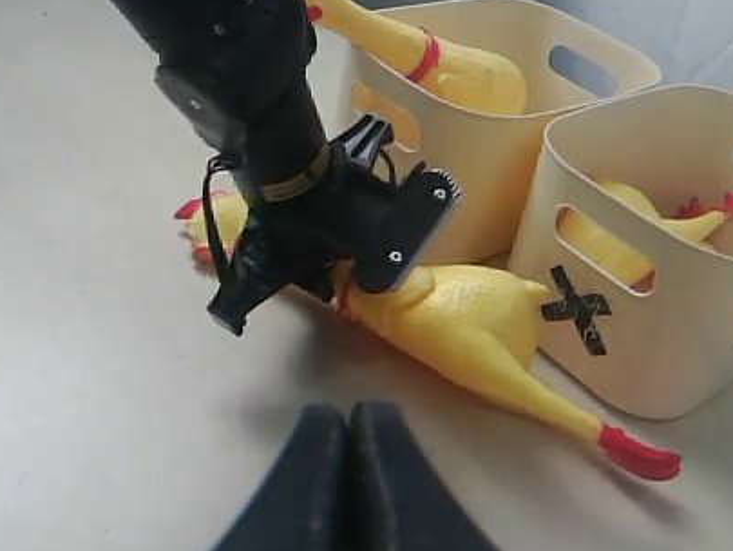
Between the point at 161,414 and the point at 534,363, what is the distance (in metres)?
0.255

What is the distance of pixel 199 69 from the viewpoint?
39.7 cm

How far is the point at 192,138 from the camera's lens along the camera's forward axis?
30.42 inches

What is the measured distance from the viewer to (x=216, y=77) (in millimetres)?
398

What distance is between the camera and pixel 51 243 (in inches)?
24.63

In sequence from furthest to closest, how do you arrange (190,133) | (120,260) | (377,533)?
(190,133)
(120,260)
(377,533)

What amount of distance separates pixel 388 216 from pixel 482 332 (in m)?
0.103

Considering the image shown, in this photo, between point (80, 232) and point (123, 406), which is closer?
point (123, 406)

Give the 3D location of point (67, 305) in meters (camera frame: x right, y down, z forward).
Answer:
(-0.194, 0.019, 0.580)

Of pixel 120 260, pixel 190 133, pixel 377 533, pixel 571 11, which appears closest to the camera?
pixel 377 533

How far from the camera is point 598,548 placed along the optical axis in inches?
19.97

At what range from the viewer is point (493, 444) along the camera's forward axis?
553mm

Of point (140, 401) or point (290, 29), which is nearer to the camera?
point (290, 29)

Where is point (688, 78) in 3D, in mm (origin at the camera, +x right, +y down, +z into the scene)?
(329, -201, 914)

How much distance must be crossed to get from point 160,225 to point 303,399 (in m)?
0.197

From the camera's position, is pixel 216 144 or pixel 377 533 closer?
pixel 377 533

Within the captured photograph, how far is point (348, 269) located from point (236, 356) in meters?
0.100

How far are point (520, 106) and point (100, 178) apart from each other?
1.088 ft

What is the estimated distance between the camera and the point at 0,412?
502mm

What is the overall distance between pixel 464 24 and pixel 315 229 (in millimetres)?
361

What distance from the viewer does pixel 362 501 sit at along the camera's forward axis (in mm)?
94

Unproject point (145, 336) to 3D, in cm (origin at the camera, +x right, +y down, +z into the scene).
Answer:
(-14.1, 3.9, 57.1)

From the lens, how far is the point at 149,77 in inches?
33.37
